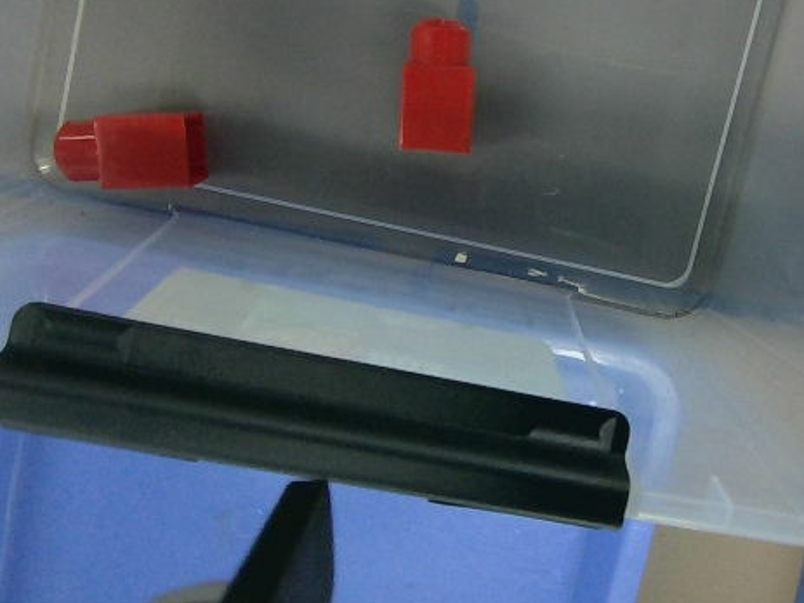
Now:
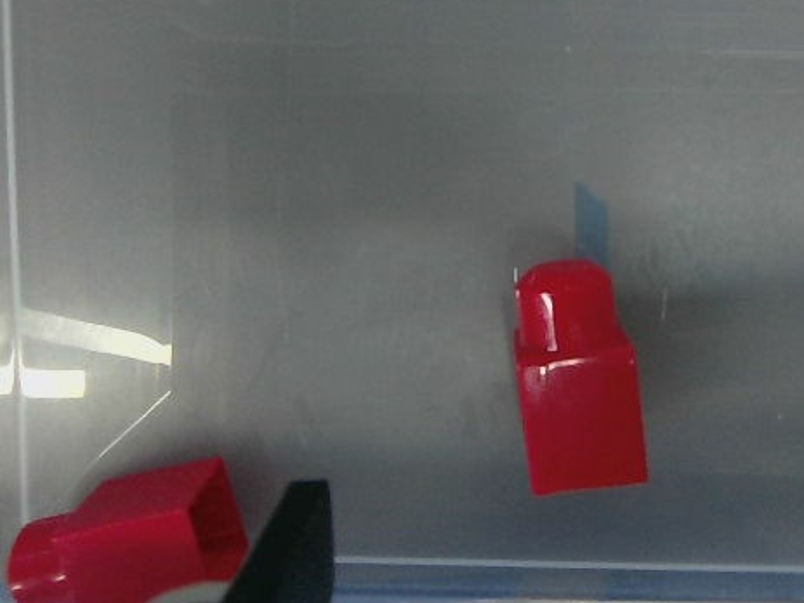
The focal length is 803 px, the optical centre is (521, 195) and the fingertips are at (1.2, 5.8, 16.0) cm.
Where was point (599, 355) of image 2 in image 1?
[453, 68]
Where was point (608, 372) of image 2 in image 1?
[456, 79]
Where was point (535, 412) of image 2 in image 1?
[408, 98]
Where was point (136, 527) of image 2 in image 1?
[151, 124]
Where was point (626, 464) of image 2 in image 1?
[457, 139]
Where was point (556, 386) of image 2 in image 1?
[423, 82]
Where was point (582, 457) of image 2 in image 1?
[432, 129]
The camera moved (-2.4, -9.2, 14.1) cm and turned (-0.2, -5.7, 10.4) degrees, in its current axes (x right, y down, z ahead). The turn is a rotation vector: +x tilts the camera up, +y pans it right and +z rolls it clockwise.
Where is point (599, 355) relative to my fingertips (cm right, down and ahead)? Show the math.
Match in image 1: (453, 68)
Lens distortion: small
With the camera's turn undone = (453, 68) rotated by (0.2, 5.7, -10.4) degrees = (511, 73)
Parallax in y = 73 - 355 = -282 px
Pixels from centre = 73 - 195 = -122 px
Depth = (focal length * move down - pixels from centre * move ahead) / parallax = (803 * (-9.2) - (-122) * 14.1) / (-282) = (-7387.6 - (-1720.2)) / (-282) = -5667.4 / (-282) = 20.1 cm
Right of the camera = (x - centre x) * depth / focal length = (599 - 521) * 20.1 / 803 = 2.0 cm
Down from the camera = (y - centre y) * depth / focal length = (355 - 195) * 20.1 / 803 = 4.0 cm
Offset = (right, down, depth) - fingertips = (2.0, 4.0, 20.1) - (1.2, 5.8, 16.0) = (0.8, -1.8, 4.1) cm
Between the fingers? no
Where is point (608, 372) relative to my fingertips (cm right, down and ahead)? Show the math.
Match in image 1: (456, 79)
Lens distortion: small
With the camera's turn undone = (456, 79) rotated by (0.2, 5.7, -10.4) degrees = (516, 83)
Parallax in y = 83 - 372 = -289 px
Pixels from centre = 83 - 195 = -112 px
Depth = (focal length * move down - pixels from centre * move ahead) / parallax = (803 * (-9.2) - (-112) * 14.1) / (-289) = (-7387.6 - (-1579.2)) / (-289) = -5808.4 / (-289) = 20.1 cm
Right of the camera = (x - centre x) * depth / focal length = (608 - 521) * 20.1 / 803 = 2.2 cm
Down from the camera = (y - centre y) * depth / focal length = (372 - 195) * 20.1 / 803 = 4.4 cm
Offset = (right, down, depth) - fingertips = (2.2, 4.4, 20.1) - (1.2, 5.8, 16.0) = (1.0, -1.4, 4.1) cm
Between the fingers? no
